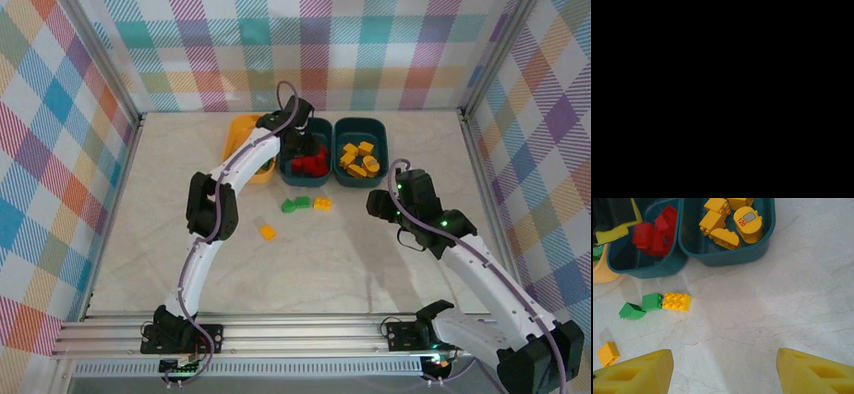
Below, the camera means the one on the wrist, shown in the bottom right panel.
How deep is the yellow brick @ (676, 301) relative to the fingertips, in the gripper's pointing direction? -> 19.7 centimetres.
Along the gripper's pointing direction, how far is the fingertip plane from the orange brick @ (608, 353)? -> 17.0 centimetres.
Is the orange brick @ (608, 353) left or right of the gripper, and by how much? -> Left: 23.3 centimetres.
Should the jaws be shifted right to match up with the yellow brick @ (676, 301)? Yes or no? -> No.
